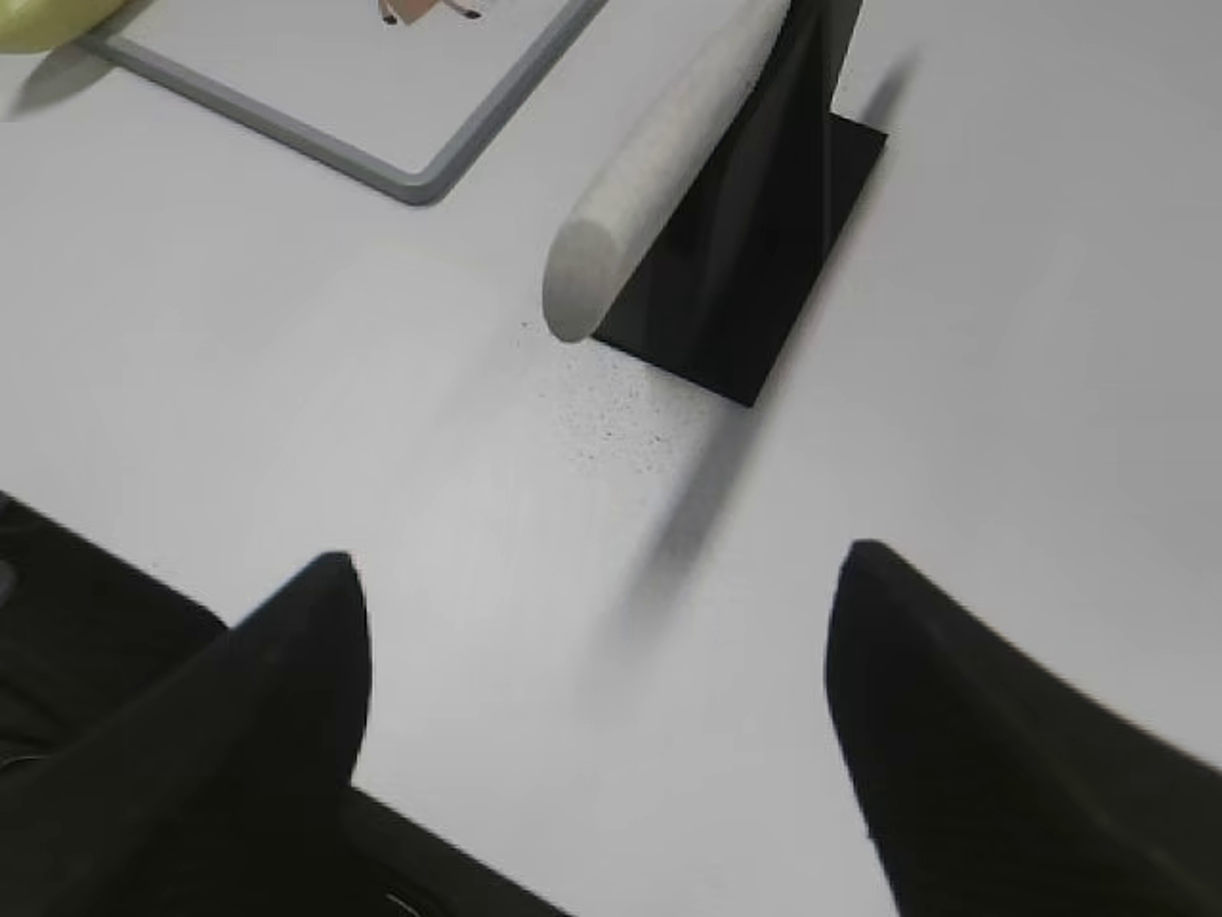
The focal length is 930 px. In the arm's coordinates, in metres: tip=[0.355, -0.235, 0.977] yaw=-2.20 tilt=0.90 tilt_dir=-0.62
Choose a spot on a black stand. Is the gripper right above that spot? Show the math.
Black stand: pixel (753, 289)
Where the gripper would land: (606, 790)
Offset right in the image ≈ 0.064 m
Offset up in the image ≈ 0.190 m
Image right, in the arm's axes = (cos(yaw), sin(yaw)) = (cos(-2.20), sin(-2.20)) = (-0.589, -0.808)
Image up, in the arm's axes = (-sin(yaw), cos(yaw)) = (0.808, -0.589)
Move = offset right × image right + offset up × image up = 0.064 × (-0.589, -0.808) + 0.190 × (0.808, -0.589) = (0.116, -0.164) m
New position = tip + move = (0.355, -0.235) + (0.116, -0.164) = (0.471, -0.399) m
Distance to move = √(0.116² + (-0.164)²) = 0.201 m
Lined up (within 0.02 m)? 0.201 ≥ 0.02, so no
